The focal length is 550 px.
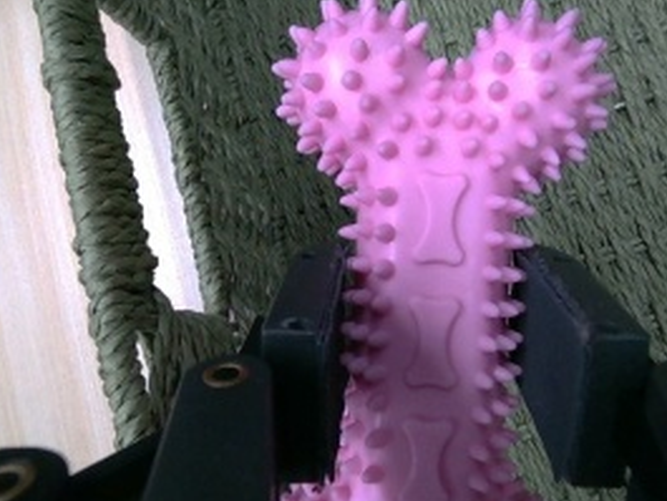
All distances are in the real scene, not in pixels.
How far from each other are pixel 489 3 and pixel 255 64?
3.81 inches

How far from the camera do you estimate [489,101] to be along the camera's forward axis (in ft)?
0.262

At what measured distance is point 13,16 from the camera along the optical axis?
10.71 inches

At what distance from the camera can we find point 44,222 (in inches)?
10.01

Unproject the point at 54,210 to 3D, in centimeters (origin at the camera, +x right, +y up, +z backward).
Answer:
(-12.4, 1.8, -25.4)

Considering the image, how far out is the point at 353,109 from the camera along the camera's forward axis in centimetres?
8.4

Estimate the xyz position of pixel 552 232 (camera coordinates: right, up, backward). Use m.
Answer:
(0.080, 0.006, -0.193)

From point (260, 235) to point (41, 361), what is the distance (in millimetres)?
125

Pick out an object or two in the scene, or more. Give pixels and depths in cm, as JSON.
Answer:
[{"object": "pink bone-shaped toy", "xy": [434, 195], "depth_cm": 8.1}]

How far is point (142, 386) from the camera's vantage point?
10.1cm

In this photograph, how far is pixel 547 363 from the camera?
3.07 inches

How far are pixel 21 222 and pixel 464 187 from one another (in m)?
0.239

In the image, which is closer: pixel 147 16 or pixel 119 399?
pixel 119 399

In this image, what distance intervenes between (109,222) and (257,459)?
2.60 inches

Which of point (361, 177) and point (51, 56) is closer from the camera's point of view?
point (361, 177)

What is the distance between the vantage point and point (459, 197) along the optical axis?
0.080 metres

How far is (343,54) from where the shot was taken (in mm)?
83

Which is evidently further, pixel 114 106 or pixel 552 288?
pixel 114 106
